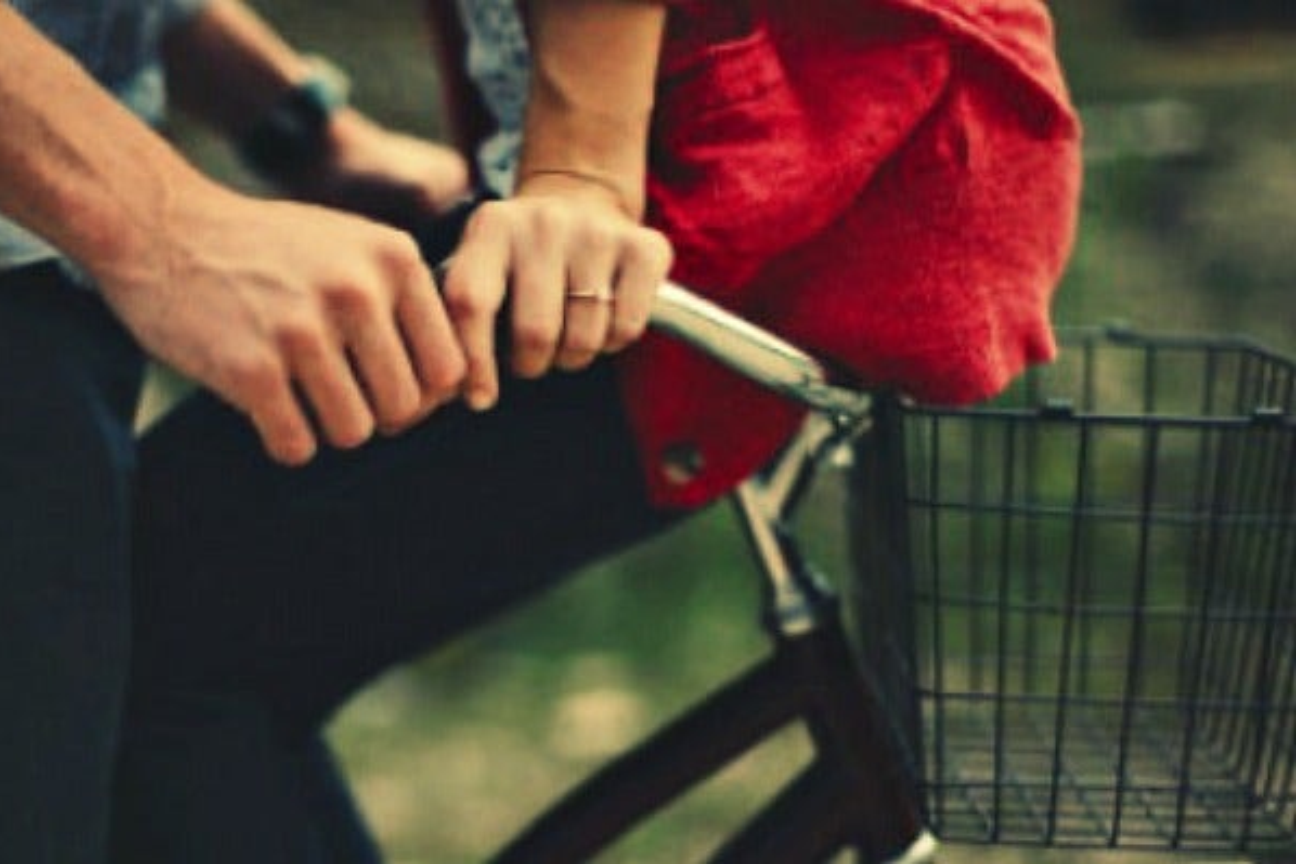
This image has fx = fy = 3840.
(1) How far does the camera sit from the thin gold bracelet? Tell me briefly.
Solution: Relative to the camera, the thin gold bracelet sits at a depth of 5.0ft.
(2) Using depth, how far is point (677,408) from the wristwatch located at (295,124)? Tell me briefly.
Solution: The real-world distance between point (677,408) and the wristwatch located at (295,124) is approximately 1.4ft.
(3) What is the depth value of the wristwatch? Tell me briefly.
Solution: The wristwatch lies at roughly 6.6ft from the camera.
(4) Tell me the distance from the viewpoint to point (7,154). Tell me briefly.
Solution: In camera coordinates, point (7,154) has a depth of 4.8ft.
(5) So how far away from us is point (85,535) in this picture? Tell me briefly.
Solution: The camera sees point (85,535) at a depth of 5.2ft.
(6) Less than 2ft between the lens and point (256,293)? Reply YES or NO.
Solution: NO
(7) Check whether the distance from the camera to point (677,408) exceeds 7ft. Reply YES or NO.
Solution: NO
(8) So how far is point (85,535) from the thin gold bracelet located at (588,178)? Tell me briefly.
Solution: Point (85,535) and the thin gold bracelet located at (588,178) sit about 0.8ft from each other.
